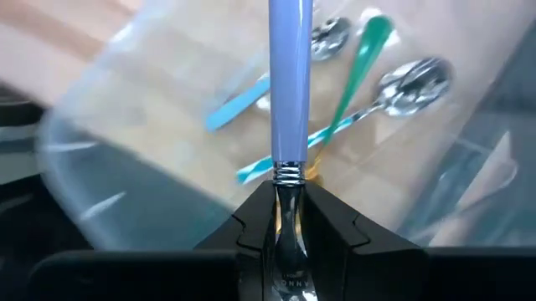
[request] To place a caption next to the green-handled spoon at (378, 28) inside the gap between the green-handled spoon at (378, 28) and the gripper, should it sit to the right or left of the green-handled spoon at (378, 28)?
[reply] Left
[request] Which side of the gripper, right or left, faces away from the metal spoon at (417, 83) in the camera image?
[reply] Left
[request] If this photo were flipped top-to-bottom, on which side of centre would the metal spoon at (417, 83) be: left or right?
[reply] Right
